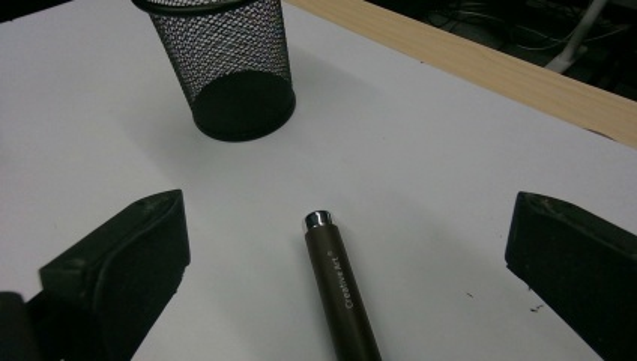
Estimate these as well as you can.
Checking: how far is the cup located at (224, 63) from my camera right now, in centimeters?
~19.4 cm
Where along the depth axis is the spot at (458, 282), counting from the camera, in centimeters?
~16.8 cm
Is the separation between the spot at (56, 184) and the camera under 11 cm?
no
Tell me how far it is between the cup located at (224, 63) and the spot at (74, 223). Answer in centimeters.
~13.9 cm
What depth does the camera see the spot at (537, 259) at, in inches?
~3.1 in
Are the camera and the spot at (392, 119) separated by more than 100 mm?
yes
